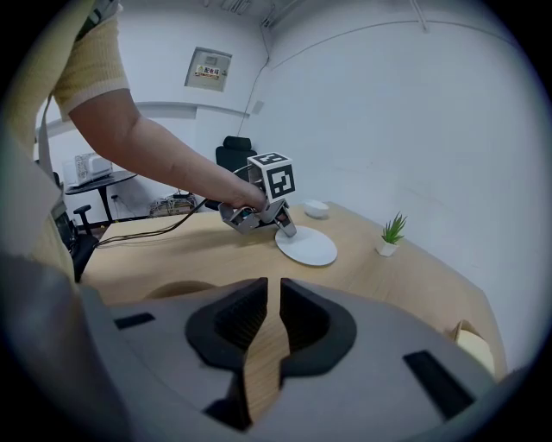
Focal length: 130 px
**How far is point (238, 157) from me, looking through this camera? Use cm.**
approx. 152cm

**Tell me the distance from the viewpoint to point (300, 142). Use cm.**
approx. 99cm

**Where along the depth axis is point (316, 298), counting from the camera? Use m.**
approx. 0.07m

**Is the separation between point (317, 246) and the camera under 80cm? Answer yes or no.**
yes

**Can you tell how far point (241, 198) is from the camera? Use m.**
approx. 0.23m

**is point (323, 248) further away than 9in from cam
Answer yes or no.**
yes

